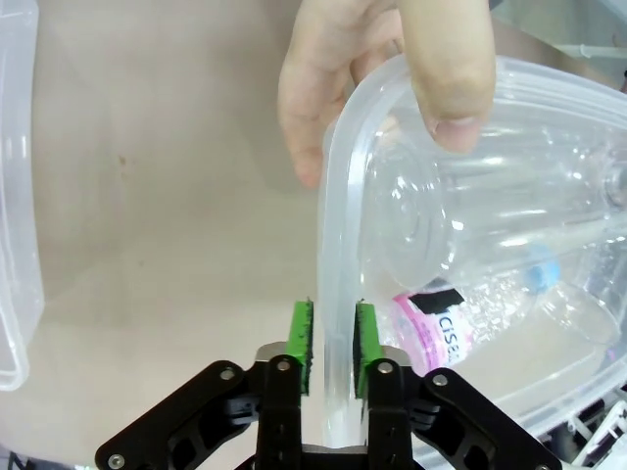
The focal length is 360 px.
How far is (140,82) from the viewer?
237 mm

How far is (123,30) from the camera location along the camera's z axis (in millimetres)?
217

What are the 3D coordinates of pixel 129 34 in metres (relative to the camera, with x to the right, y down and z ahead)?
(-0.145, -0.162, 0.220)

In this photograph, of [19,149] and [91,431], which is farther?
[91,431]

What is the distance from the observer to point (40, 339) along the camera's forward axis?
28.9 centimetres

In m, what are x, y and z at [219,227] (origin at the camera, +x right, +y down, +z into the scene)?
(-0.080, -0.011, 0.296)

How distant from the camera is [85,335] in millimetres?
300

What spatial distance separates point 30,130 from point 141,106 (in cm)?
10.8

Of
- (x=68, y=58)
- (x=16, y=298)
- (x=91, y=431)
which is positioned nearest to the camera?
(x=68, y=58)

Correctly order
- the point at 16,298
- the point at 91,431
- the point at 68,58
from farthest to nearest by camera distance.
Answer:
the point at 91,431 > the point at 16,298 > the point at 68,58

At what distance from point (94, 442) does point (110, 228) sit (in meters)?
0.31

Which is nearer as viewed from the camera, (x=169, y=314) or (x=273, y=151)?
(x=273, y=151)

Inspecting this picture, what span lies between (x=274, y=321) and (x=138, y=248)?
146mm

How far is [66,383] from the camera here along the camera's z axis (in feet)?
1.03

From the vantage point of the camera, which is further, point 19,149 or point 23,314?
point 23,314

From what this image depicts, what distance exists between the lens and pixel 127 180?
263mm

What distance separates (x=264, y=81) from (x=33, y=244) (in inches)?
10.06

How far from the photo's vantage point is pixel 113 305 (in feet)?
0.97

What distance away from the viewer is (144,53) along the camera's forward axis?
22.9cm

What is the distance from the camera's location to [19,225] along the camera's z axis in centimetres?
24.7

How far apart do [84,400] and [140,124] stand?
0.32 metres

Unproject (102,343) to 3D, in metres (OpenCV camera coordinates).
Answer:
(-0.216, 0.105, 0.308)

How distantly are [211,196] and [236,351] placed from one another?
16.1 centimetres
